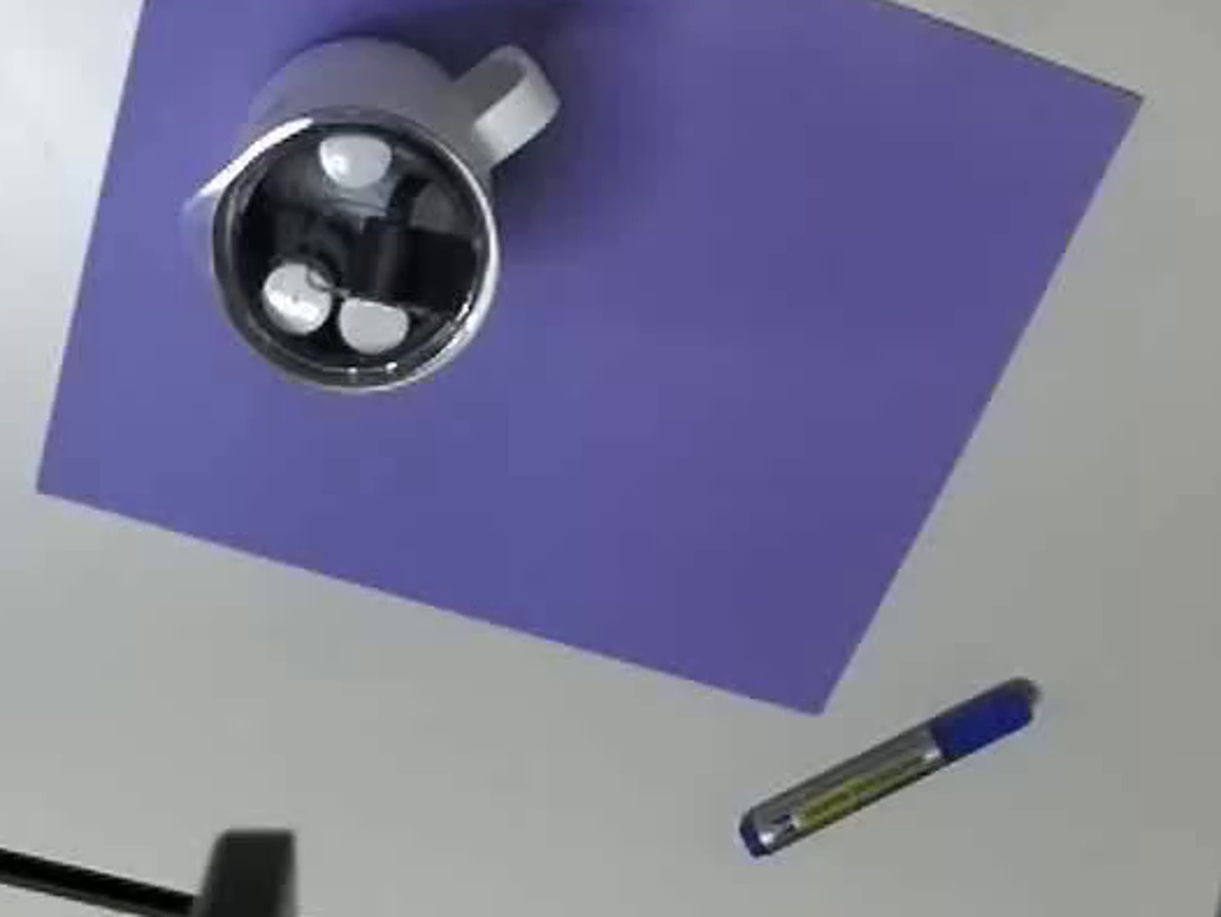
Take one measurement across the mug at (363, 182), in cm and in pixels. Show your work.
Physical span ≈ 11.2 cm
Opposite edges: (299, 377), (409, 47)
Apparent span = sqrt((409 - 299)^2 + (377 - 47)^2) = 348 px
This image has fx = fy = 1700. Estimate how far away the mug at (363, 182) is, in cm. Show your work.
Depth = focal length * physical span / apparent span = 1700 * 11.2 / 348 = 54.7 cm
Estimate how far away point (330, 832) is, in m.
0.74
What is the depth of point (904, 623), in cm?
68.3
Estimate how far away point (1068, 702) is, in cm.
70.5
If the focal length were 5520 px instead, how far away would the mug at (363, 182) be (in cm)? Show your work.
Depth = focal length * physical span / apparent span = 5520 * 11.2 / 348 = 177.7 cm
